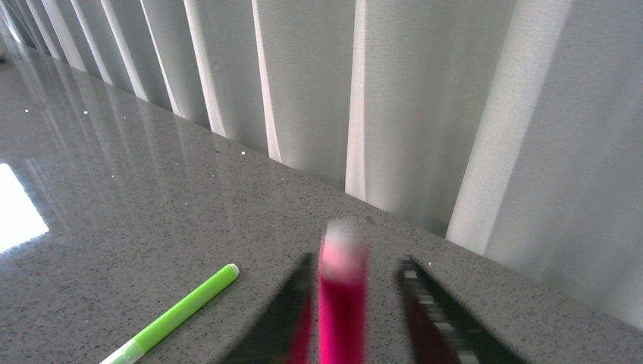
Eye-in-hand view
**distance from camera to the point at (148, 242), in centimetres?**
37.7 cm.

**Need depth of the point at (603, 111) from the camera. Measure in centimetres.**
23.8 cm.

**Which one is closer to the lens, the point at (480, 333) or the point at (405, 174), in this image?**
The point at (480, 333).

